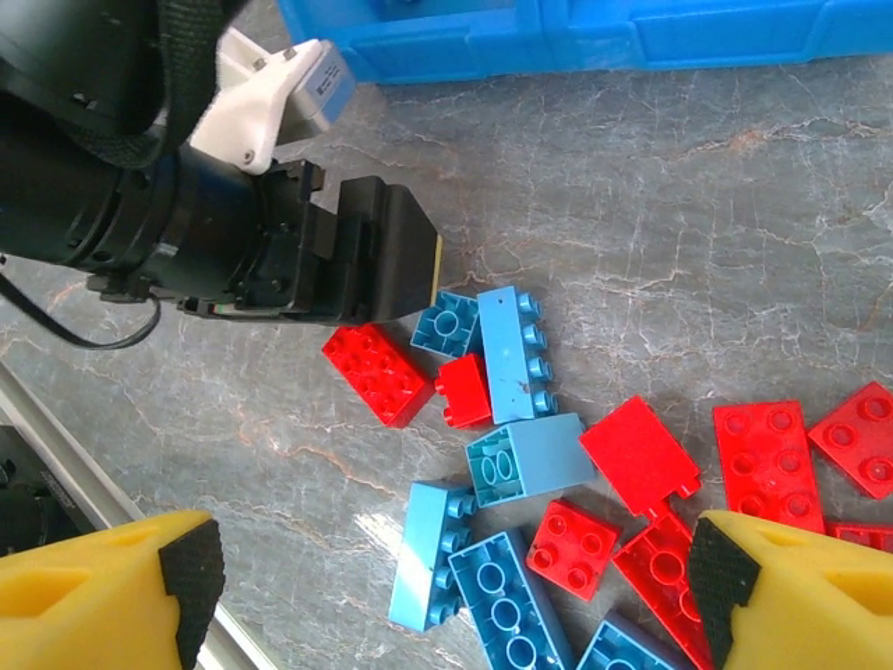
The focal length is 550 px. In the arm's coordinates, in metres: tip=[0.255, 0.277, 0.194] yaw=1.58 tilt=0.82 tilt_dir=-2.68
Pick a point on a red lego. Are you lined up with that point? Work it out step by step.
Red lego: at (383, 376)
Spot straight below the gripper: (617, 498)
Gap right in the image ≈ -0.114 m
Gap up in the image ≈ 0.062 m
Image right, in the arm's axes = (cos(yaw), sin(yaw)) = (cos(1.58), sin(1.58)) = (-0.009, 1.000)
Image up, in the arm's axes = (-sin(yaw), cos(yaw)) = (-1.000, -0.009)
Move = gap right * image right + gap up * image up = -0.114 * (-0.009, 1.000) + 0.062 * (-1.000, -0.009) = (-0.061, -0.115) m
Goal = tip + move = (0.255, 0.277) + (-0.061, -0.115) = (0.194, 0.162) m
Length of the move = sqrt((-0.061)^2 + (-0.115)^2) = 0.130 m
Lined up (within 0.02 m)? 0.130 >= 0.02, so no
